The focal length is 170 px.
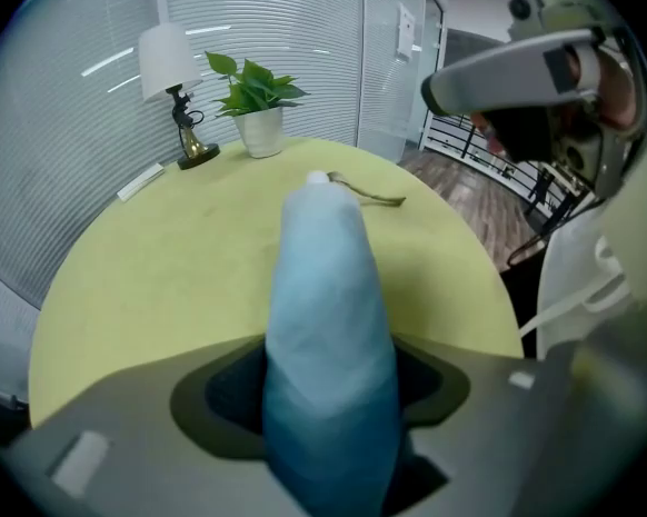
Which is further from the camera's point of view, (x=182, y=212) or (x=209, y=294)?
(x=182, y=212)

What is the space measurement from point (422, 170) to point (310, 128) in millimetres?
1830

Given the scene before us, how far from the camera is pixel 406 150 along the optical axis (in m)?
2.381

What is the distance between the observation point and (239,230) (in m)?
0.181

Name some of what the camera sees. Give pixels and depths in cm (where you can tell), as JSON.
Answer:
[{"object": "umbrella", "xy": [328, 291]}, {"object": "thin strap", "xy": [367, 198], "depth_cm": 21.5}]

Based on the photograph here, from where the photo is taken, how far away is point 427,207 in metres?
0.206

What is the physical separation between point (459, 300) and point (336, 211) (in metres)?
0.137

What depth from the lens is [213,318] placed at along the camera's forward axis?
0.397 feet

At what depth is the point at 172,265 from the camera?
0.503 ft

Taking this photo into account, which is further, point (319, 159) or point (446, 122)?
point (446, 122)

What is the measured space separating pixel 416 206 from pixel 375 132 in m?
1.540

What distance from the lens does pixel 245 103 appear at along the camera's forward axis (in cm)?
20.8

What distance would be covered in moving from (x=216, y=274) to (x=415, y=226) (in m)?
0.223

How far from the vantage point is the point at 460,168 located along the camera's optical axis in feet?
6.998

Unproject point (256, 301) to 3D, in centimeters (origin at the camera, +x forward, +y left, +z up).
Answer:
(13.1, 5.5, -3.6)

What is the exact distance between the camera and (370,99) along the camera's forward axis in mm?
973

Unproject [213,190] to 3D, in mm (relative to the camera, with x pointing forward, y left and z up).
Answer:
(245, 189, 117)

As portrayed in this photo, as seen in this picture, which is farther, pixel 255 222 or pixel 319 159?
pixel 319 159
